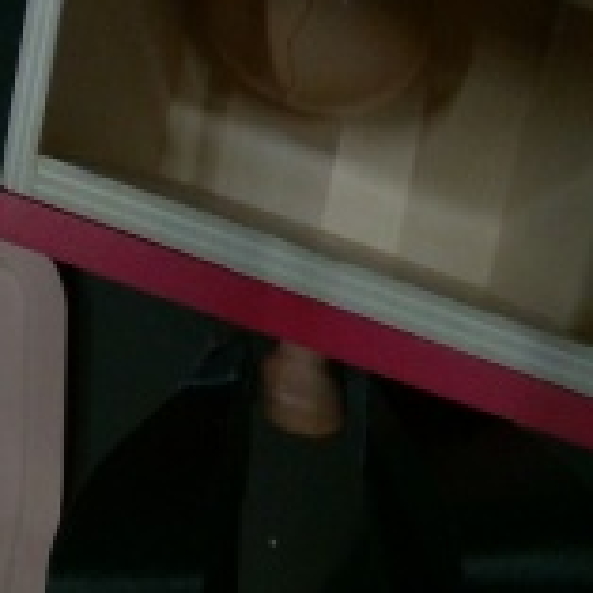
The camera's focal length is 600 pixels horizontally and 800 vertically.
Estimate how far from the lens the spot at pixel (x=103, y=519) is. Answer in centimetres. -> It's 7.4 cm away.
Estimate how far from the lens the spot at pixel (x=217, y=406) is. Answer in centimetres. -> It's 10.7 cm away.
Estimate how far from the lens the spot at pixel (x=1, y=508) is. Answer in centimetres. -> It's 20.4 cm away.
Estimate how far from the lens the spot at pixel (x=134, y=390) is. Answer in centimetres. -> It's 20.2 cm away.
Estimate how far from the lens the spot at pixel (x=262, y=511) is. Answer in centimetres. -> It's 20.8 cm away.
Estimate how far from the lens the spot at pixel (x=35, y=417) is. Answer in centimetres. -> It's 19.7 cm away.
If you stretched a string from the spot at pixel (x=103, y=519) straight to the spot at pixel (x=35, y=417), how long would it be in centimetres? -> Around 13.9 cm, point to point.
